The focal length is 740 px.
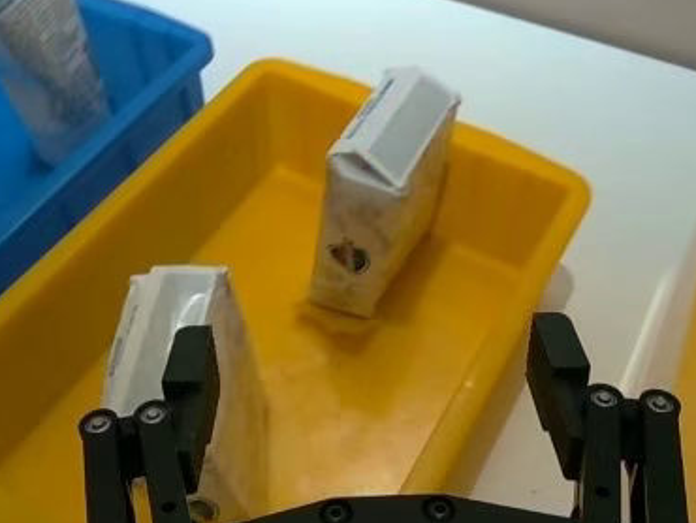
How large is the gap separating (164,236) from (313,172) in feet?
0.314

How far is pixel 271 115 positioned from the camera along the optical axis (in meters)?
0.387

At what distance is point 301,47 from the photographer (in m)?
0.491

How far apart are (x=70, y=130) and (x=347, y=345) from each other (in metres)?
0.189

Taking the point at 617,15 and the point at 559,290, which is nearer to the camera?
the point at 559,290

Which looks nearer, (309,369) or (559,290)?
(309,369)

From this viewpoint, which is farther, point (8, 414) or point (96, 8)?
point (96, 8)

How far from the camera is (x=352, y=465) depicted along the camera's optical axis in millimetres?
317

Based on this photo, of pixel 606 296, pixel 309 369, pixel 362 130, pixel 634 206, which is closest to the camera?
pixel 362 130

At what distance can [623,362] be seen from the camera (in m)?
0.350

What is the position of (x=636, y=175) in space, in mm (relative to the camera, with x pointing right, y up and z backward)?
(165, 49, -421)

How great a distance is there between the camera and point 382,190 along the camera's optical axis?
0.276 metres

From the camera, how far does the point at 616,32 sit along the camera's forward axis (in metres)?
0.497

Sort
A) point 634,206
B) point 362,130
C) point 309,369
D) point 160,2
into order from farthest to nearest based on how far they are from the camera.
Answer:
point 160,2 > point 634,206 > point 309,369 > point 362,130

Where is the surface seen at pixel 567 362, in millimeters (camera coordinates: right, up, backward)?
(49, -22, -167)

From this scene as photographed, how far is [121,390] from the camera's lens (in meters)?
0.223

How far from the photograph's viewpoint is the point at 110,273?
0.322 m

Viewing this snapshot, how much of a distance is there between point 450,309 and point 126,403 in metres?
0.182

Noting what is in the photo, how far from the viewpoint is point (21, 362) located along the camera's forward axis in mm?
295

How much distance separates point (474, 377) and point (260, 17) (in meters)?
0.342

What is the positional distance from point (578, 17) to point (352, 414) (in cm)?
33.2

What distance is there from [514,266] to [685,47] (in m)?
0.233

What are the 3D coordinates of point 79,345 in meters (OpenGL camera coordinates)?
(-0.117, -0.036, -0.324)
